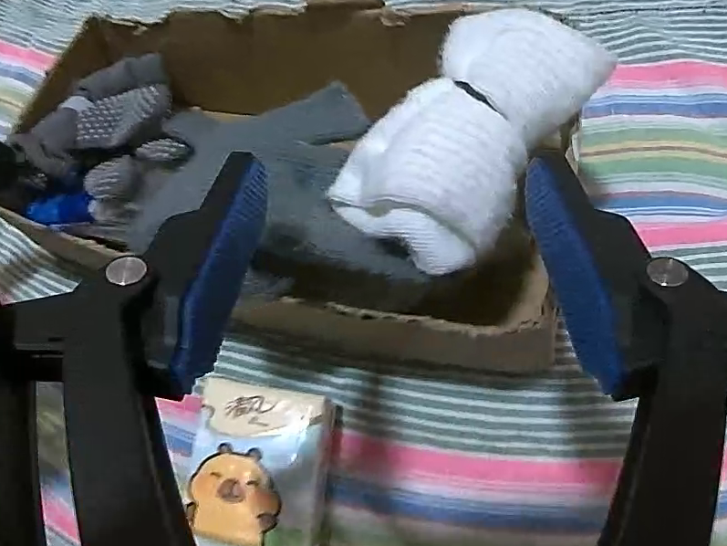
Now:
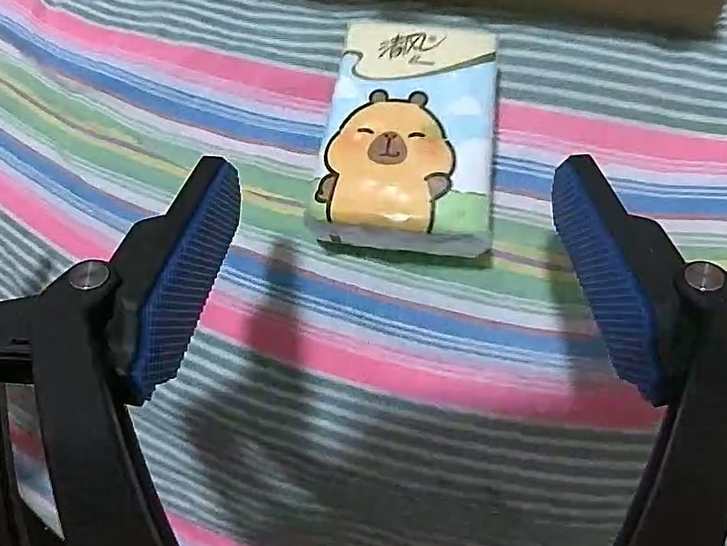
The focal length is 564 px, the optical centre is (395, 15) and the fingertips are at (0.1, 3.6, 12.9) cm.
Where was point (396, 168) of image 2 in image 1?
[237, 506]
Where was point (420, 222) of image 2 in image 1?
[254, 545]
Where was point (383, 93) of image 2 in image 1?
[228, 447]
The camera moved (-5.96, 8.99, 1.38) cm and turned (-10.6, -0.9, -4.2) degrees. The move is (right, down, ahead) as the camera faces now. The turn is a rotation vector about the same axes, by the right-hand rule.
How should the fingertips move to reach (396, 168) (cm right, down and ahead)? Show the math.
Same point in image 1: (237, 506)
Lens distortion: too large to triangulate
Estimated depth: about 13.6 cm
Right of the camera = (x - centre x) * depth / focal length = (396 - 395) * 13.6 / 564 = 0.0 cm
Down from the camera = (y - centre y) * depth / focal length = (168 - 15) * 13.6 / 564 = 3.7 cm
Offset = (right, down, depth) - fingertips = (0.0, 3.7, 13.6) - (0.1, 3.6, 12.9) = (-0.1, 0.1, 0.7) cm
Is that point where the fingertips would close? maybe
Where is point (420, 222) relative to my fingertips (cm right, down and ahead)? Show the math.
Same point in image 1: (254, 545)
Lens distortion: too large to triangulate
Estimated depth: about 12.8 cm
Right of the camera: about 0.6 cm
Down from the camera: about 4.9 cm
Offset = (right, down, depth) - fingertips = (0.6, 4.9, 12.8) - (0.1, 3.6, 12.9) = (0.5, 1.3, -0.1) cm
Is that point where the fingertips would close? maybe
